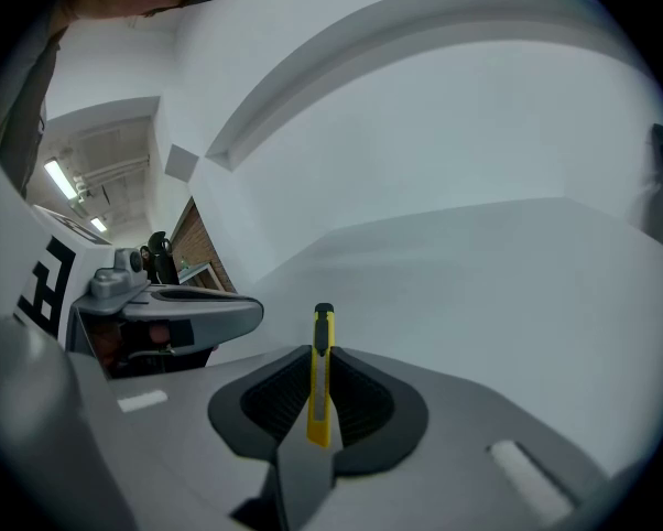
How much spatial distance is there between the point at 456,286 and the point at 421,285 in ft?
0.16

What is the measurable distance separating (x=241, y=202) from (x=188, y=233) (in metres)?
1.68

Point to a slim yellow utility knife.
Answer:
(322,372)

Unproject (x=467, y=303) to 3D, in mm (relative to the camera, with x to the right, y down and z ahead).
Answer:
(159, 45, 163)

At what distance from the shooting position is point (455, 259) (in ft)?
0.80

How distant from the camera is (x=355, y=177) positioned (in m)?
0.63

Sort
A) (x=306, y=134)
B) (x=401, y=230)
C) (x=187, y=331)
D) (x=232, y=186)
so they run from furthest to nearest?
(x=232, y=186) > (x=306, y=134) > (x=401, y=230) > (x=187, y=331)

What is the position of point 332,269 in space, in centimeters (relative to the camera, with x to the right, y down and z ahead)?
(0.1, 0.9, 38.2)

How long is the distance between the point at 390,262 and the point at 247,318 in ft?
0.90

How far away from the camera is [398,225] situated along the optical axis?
0.52m

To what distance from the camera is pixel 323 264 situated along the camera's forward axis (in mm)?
429

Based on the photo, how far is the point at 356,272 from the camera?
0.33 m

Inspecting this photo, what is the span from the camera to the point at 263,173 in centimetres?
83.7

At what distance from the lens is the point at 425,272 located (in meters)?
0.25

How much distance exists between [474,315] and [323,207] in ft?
2.42

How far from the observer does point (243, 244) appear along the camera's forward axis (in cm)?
105.1

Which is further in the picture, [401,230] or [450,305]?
[401,230]
